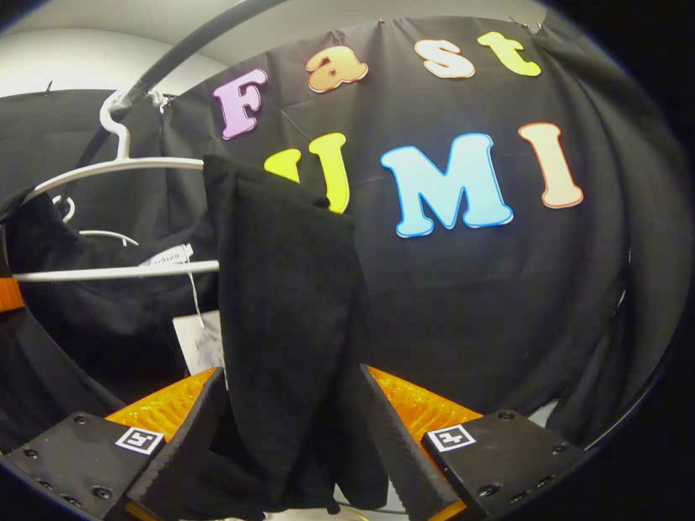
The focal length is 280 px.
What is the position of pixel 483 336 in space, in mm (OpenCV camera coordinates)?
(448, 267, 755)

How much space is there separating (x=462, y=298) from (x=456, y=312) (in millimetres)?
54

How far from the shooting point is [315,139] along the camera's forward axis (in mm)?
812

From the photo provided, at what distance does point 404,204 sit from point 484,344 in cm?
56.2

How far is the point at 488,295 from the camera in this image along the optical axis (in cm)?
73.3

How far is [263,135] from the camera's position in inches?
33.94

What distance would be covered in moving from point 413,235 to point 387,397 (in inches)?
27.61

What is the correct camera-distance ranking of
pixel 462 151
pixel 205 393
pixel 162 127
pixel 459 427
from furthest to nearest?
pixel 162 127 → pixel 462 151 → pixel 205 393 → pixel 459 427

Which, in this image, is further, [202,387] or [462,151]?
[462,151]

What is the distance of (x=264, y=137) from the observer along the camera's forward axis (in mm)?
861

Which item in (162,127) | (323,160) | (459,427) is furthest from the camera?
(162,127)

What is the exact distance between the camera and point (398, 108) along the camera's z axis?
0.711 meters

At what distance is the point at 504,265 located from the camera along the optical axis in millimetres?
705

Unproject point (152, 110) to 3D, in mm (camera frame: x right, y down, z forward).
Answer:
(-941, -897, 903)

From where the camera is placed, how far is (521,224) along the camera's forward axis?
66.6cm

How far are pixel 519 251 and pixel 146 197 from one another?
4.725 feet

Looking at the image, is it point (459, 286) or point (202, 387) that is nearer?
point (202, 387)

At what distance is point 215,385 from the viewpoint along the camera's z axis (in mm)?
116

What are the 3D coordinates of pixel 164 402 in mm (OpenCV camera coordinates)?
(-76, 74, 83)

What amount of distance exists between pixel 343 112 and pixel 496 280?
75.9 centimetres

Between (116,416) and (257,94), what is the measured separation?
1.150 metres

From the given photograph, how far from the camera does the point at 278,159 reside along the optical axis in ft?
2.827

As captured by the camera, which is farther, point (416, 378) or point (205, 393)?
point (416, 378)
